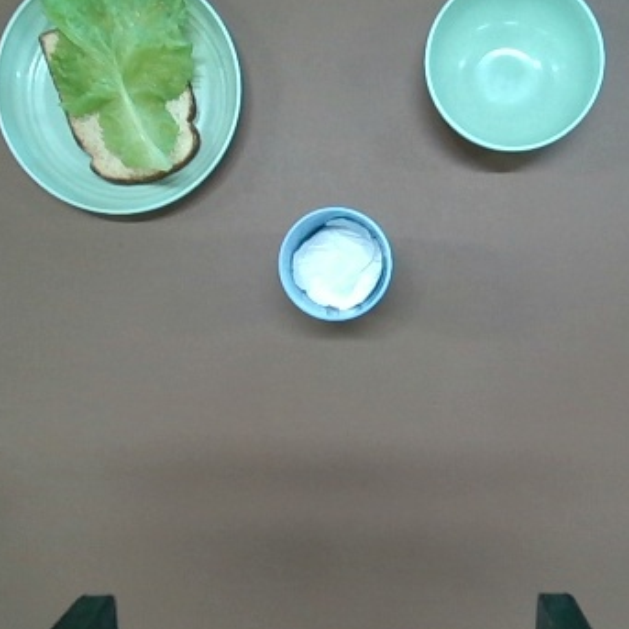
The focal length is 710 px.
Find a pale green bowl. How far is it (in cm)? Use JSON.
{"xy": [512, 44], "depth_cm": 57.1}
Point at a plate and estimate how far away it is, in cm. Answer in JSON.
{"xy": [32, 121], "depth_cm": 57.6}
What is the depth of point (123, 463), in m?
0.610
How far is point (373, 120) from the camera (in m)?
0.589
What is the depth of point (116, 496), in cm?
61.2
